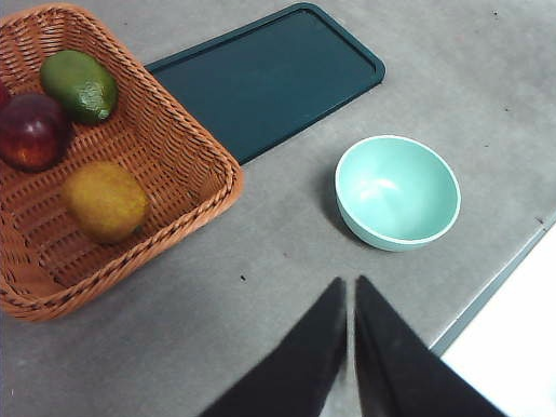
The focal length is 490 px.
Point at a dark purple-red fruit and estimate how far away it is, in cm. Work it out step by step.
Position in the image: (30, 130)
Opposite edges: (34, 93), (34, 172)
Size in the image = 172 - 93 = 79 px
Physical size ≈ 6.7 cm
Distance from the camera = focal length · physical size / size in the image = 490 · 6.7 / 79 = 41.6 cm
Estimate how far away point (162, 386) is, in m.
0.372
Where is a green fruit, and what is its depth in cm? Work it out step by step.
Position in the image: (79, 85)
Opposite edges: (52, 55), (110, 116)
Size in the image = √((110 - 52)² + (116 - 55)²) = 84 px
Physical size ≈ 7.5 cm
Distance from the camera = focal length · physical size / size in the image = 490 · 7.5 / 84 = 43.8 cm
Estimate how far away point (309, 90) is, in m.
0.572
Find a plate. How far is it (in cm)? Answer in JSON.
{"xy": [269, 76], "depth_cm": 57.3}
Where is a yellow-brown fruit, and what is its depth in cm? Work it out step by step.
Position in the image: (104, 199)
Opposite edges: (83, 166), (130, 234)
Size in the image = √((130 - 83)² + (234 - 166)²) = 83 px
Physical size ≈ 6.8 cm
Distance from the camera = focal length · physical size / size in the image = 490 · 6.8 / 83 = 40.1 cm
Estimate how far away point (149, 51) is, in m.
0.562
